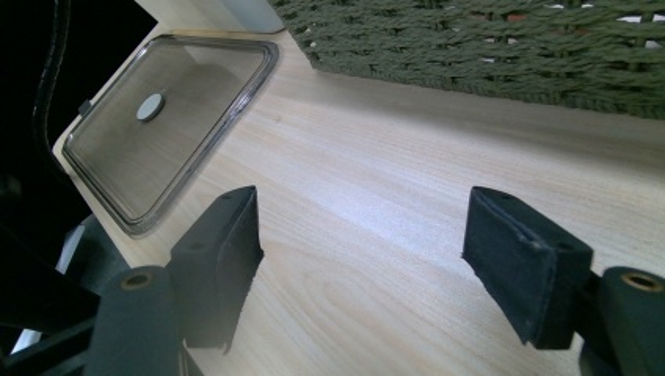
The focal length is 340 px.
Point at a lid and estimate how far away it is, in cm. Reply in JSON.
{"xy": [146, 133], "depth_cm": 34.7}
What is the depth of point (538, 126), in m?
0.154
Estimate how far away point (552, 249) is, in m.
0.065
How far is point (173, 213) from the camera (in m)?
0.258
